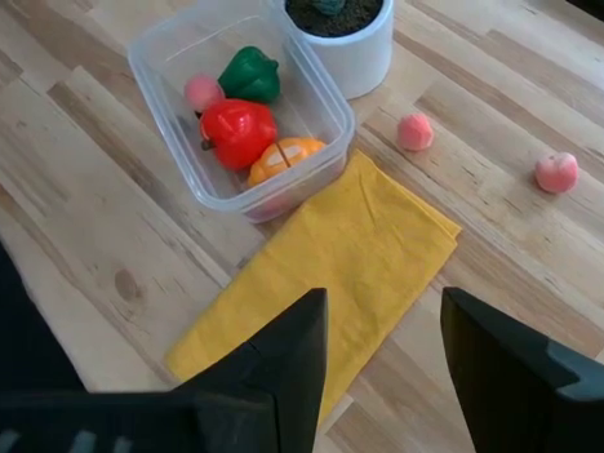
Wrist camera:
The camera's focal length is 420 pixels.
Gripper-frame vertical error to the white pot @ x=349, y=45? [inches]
up by 3.1in
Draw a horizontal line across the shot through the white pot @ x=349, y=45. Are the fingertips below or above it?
below
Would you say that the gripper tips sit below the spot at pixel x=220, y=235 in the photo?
yes
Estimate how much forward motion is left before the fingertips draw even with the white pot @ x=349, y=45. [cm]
25.8cm
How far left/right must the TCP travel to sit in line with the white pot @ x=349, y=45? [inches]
left by 0.5in
